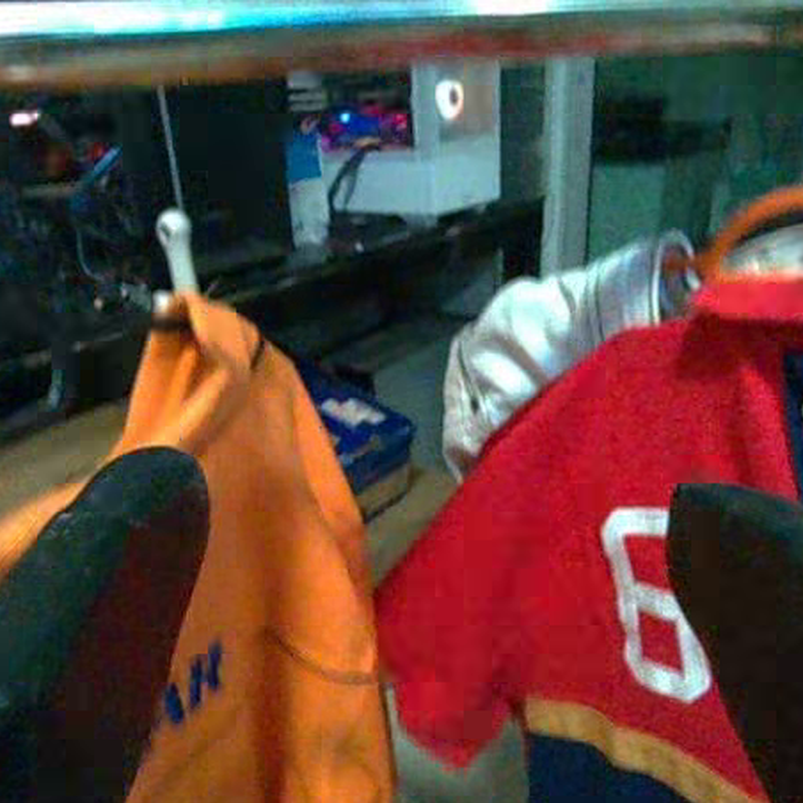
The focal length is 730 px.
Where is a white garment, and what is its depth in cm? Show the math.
Location: (542, 324)
Edges: (444, 411), (677, 233)
Size in the image = √((677 - 444)² + (411 - 233)²) = 293 px
Actual size ≈ 15.5 cm
Distance = focal length × actual size / size in the image = 730 × 15.5 / 293 = 38.6 cm
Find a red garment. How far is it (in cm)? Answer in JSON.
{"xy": [533, 608], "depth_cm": 38.1}
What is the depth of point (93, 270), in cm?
88.3
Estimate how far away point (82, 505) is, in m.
0.08
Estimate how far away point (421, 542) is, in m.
0.41
